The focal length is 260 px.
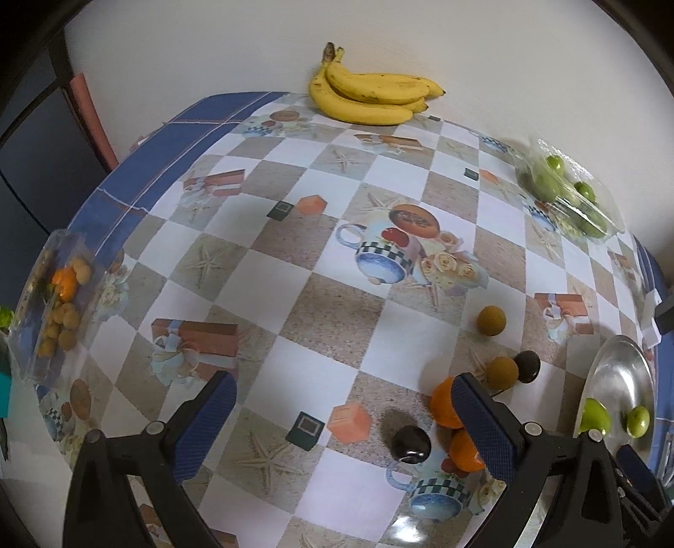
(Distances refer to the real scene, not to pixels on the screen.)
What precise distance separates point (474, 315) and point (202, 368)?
0.231m

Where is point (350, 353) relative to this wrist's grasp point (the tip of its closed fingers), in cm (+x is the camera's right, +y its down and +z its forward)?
(0.7, 0.8, 6.0)

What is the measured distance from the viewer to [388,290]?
0.699ft

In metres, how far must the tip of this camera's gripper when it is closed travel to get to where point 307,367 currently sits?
0.062

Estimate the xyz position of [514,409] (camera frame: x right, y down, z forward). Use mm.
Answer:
(146, 95, 167)

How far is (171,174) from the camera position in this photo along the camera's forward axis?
292mm

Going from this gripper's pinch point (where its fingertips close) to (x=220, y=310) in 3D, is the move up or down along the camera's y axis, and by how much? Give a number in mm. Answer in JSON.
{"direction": "up", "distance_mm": 23}

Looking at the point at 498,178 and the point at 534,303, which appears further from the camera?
the point at 498,178

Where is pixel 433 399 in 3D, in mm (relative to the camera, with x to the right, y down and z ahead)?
(63, 70, 160)

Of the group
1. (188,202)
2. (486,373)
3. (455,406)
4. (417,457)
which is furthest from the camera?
(188,202)

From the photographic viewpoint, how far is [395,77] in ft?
0.971

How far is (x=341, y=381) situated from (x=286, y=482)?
88 mm

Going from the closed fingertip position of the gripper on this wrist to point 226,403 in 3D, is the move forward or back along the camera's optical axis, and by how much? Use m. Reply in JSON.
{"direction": "back", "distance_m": 0.038}

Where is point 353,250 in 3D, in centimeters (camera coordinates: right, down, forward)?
(1.0, -4.1, 22.9)

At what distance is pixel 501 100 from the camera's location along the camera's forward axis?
279mm

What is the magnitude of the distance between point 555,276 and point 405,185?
0.207 meters

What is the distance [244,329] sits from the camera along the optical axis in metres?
0.197

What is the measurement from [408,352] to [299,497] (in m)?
0.138

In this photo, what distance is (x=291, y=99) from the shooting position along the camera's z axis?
1.270 feet

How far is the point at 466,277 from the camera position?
21.8cm

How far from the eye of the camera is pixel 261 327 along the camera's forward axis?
198 mm

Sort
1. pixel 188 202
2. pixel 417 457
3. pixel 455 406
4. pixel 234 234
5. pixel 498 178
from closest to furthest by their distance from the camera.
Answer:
1. pixel 455 406
2. pixel 417 457
3. pixel 234 234
4. pixel 188 202
5. pixel 498 178

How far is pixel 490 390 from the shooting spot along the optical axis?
175mm

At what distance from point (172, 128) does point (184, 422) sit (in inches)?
23.23

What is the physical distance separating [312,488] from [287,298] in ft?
0.492

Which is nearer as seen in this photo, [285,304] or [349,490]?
[349,490]

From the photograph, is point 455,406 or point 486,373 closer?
point 455,406
